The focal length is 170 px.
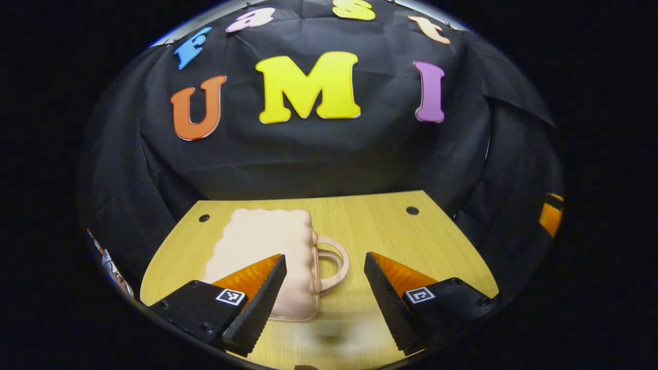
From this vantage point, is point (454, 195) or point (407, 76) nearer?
point (407, 76)

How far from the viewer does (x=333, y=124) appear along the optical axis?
502 mm

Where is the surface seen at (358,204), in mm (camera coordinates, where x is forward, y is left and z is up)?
(587, -111, -72)

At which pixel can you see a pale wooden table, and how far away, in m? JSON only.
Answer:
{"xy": [390, 241], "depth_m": 0.415}

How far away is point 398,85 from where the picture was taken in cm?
42.1

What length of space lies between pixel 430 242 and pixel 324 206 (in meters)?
0.387

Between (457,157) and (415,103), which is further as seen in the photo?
(457,157)

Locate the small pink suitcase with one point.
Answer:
[262, 246]

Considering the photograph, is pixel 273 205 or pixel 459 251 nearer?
pixel 459 251

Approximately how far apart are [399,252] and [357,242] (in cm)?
12.4

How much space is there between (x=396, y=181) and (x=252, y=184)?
0.580 m

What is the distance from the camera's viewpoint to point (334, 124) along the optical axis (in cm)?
50.1

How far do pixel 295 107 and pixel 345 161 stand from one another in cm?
27.4

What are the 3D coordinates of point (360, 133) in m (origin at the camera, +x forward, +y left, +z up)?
(0.520, -0.108, 0.205)

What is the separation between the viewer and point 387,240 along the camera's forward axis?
16.48 inches

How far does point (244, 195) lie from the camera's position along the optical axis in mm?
612

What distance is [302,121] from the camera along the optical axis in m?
0.493

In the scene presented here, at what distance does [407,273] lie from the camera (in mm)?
96

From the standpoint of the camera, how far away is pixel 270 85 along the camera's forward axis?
0.418 m
